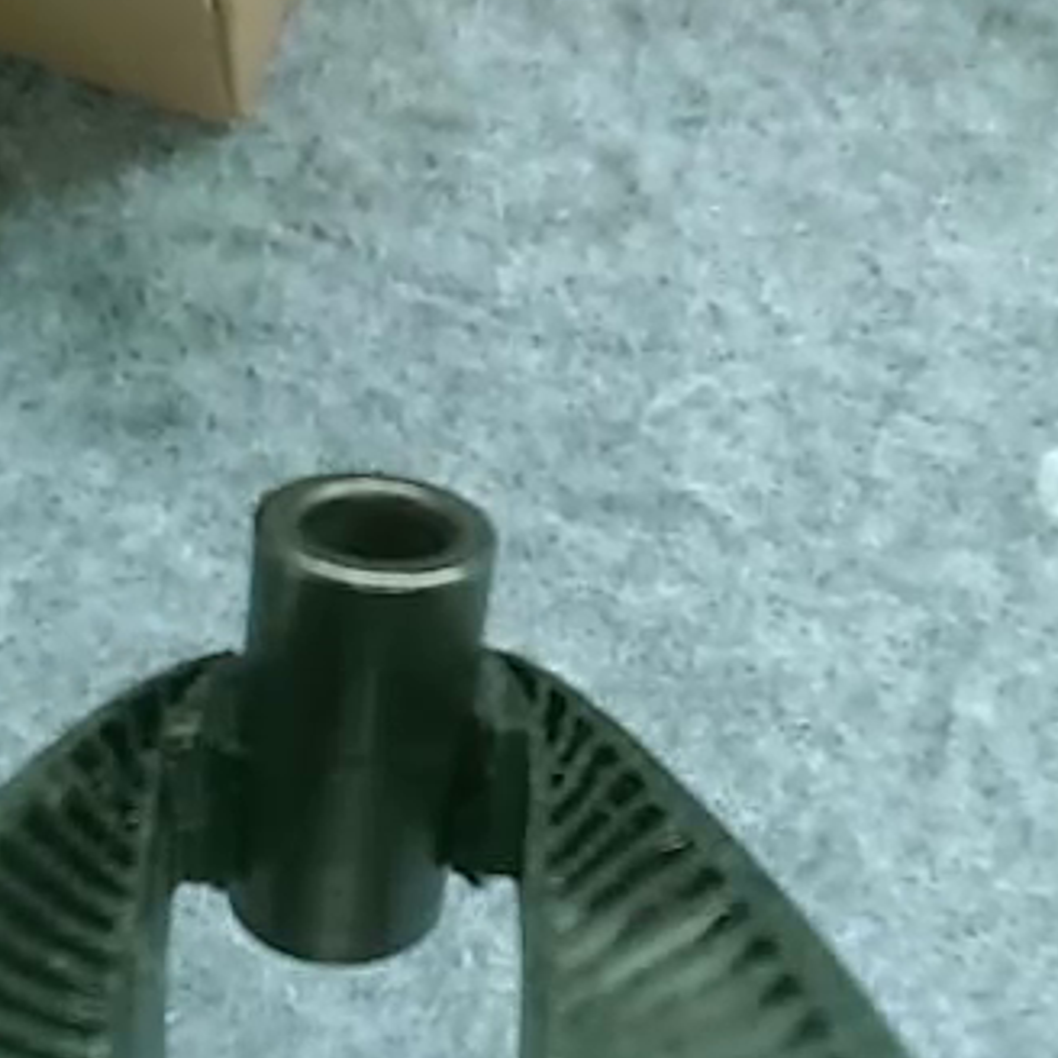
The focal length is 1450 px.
Operator: How wide do my fingers need to spread to hold the black sleeve at (362, 724) in cm? Leave out the unit.
Robot: 2
Operator: Guess how far the black sleeve at (362, 724) is from the lens. [cm] Leave out the unit.
Robot: 11
Operator: How long is the black sleeve at (362, 724) in cm? Leave out the unit.
Robot: 4
